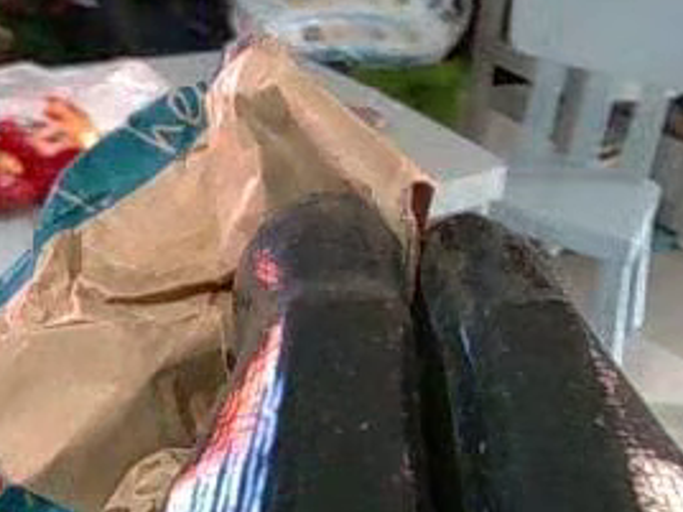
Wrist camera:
I'm trying to figure out if the spot at pixel 177,296 or the spot at pixel 589,365 is closer to the camera. Which?

spot at pixel 589,365

Length of the straight line joining the spot at pixel 177,256 and the spot at pixel 510,383, in centimeters? Number only.

5.7

what is distance of the spot at pixel 212,281 to the camera
Measure in centimeters. Number only.

11.3

distance from camera to the spot at pixel 528,429, in centimeters? Number only.

6.4

